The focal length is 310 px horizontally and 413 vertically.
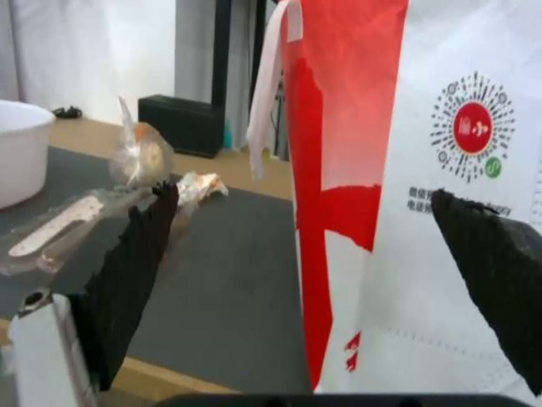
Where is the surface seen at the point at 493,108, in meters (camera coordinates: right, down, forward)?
(0.122, -0.039, 0.162)

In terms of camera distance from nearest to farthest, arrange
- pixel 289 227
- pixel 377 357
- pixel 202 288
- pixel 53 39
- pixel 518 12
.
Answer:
pixel 518 12, pixel 377 357, pixel 202 288, pixel 289 227, pixel 53 39

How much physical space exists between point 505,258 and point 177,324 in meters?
0.310

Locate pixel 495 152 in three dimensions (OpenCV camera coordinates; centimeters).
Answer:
(12.5, -2.1, 16.5)

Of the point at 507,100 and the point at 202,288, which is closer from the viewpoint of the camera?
the point at 507,100

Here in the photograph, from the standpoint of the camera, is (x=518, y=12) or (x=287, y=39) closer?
(x=518, y=12)

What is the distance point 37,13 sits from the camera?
3.157 feet

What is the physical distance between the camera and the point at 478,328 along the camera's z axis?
0.604 ft

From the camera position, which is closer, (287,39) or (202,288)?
(287,39)

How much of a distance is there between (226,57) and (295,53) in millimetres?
854

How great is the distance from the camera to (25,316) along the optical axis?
67 millimetres

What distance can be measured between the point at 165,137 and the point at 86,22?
42.9 cm

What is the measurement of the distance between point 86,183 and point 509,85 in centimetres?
62.6

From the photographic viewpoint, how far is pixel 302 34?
0.669ft

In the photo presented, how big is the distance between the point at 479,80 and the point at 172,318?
317mm

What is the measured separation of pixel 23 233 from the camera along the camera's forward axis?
16.36 inches

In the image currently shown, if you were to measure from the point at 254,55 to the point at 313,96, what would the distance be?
136.3cm

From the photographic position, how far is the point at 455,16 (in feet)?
0.533

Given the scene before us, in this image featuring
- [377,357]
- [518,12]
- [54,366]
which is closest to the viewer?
[54,366]

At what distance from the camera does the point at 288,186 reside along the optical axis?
28.40 inches

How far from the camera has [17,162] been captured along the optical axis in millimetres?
452

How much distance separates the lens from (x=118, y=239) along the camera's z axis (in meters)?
0.089

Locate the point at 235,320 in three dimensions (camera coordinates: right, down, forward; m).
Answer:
(-0.040, 0.098, 0.349)
